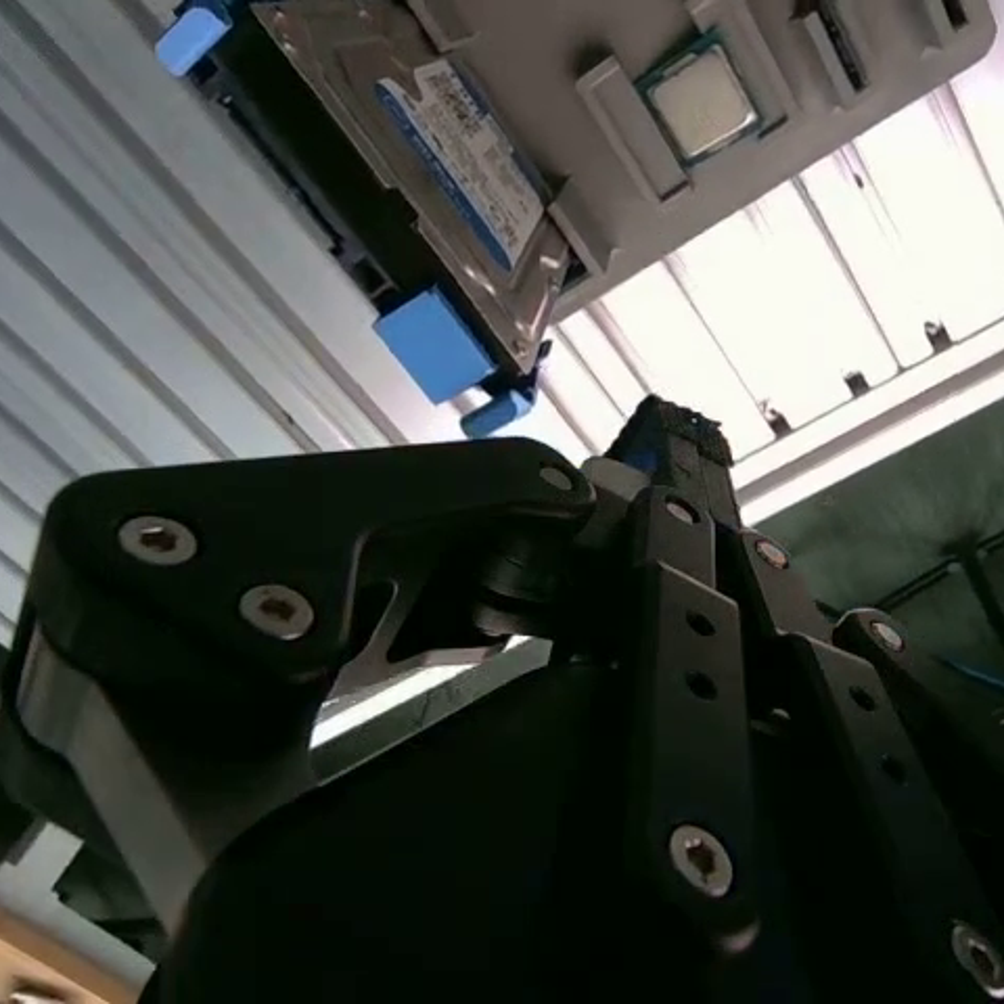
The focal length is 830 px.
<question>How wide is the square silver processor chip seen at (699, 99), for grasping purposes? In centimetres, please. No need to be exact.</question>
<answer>It's about 3 centimetres across.</answer>
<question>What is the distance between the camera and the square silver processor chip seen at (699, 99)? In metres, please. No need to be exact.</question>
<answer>Approximately 0.31 metres.</answer>
